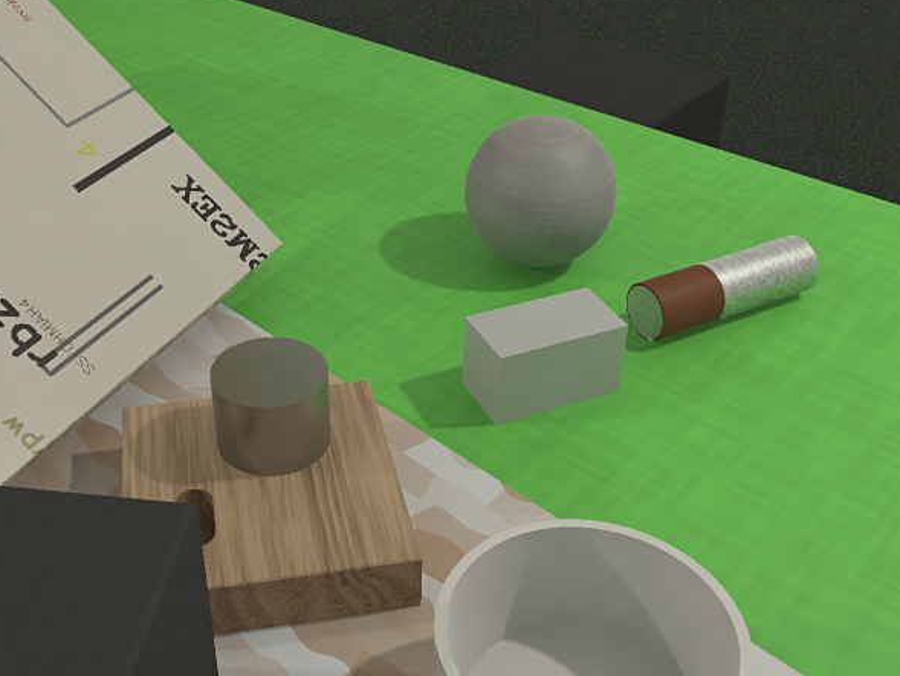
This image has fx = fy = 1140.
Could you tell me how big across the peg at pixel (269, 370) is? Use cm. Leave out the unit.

3.2

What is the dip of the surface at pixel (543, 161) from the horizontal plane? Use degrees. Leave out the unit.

40

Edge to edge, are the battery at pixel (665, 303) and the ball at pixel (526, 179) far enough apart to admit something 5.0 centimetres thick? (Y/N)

N

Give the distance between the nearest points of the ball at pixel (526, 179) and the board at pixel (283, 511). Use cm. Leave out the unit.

9.5

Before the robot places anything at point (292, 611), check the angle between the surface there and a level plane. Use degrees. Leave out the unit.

90

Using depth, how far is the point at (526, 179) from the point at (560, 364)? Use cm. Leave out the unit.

7.8

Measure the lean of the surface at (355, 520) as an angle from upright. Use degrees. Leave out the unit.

90

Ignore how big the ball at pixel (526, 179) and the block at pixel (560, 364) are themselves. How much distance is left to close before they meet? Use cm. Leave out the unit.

3.6

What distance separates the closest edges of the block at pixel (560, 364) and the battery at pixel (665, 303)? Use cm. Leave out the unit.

2.4

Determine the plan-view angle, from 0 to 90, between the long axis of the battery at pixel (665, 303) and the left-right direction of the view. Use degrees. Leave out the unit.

30

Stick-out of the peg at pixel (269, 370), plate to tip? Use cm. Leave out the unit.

2.4

